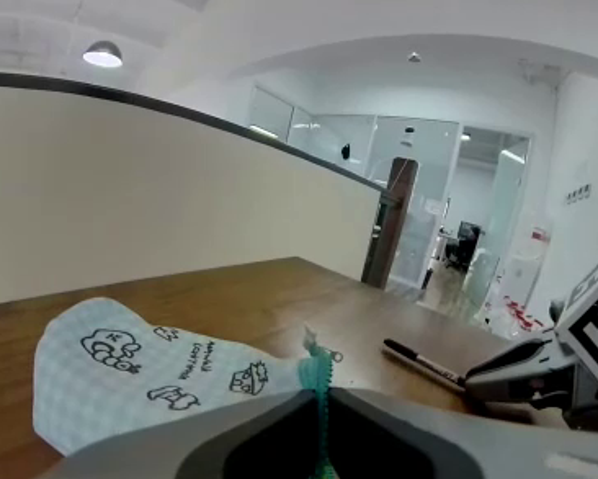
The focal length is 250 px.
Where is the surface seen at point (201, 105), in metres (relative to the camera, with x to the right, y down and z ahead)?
(-1.287, -1.775, 3.038)

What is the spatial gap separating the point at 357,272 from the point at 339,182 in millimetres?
446

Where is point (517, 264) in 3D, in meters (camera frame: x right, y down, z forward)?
(2.022, 0.175, 1.791)

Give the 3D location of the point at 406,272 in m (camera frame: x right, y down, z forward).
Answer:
(1.577, 0.463, 3.403)

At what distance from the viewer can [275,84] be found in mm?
3427

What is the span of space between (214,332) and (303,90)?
4.406 meters

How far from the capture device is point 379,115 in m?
3.415

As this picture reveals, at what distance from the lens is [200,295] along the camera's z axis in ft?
1.137

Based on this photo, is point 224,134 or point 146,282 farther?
point 224,134

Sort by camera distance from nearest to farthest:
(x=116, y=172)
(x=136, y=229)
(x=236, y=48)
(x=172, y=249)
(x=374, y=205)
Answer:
(x=116, y=172) < (x=136, y=229) < (x=172, y=249) < (x=374, y=205) < (x=236, y=48)

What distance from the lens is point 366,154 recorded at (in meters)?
3.657

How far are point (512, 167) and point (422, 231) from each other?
156.3cm

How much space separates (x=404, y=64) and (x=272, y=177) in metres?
3.835

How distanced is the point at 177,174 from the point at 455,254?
4.161 m

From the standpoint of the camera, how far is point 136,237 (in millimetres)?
340

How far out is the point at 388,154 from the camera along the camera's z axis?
3.460 metres

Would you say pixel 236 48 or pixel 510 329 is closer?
pixel 510 329

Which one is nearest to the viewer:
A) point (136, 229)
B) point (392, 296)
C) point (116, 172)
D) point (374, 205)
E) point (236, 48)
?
point (116, 172)

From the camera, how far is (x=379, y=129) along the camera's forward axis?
3498mm

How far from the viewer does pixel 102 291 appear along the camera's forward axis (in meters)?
0.295

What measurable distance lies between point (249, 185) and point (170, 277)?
0.740 ft

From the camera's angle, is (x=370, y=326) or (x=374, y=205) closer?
(x=370, y=326)

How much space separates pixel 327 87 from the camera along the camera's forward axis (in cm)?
386.5
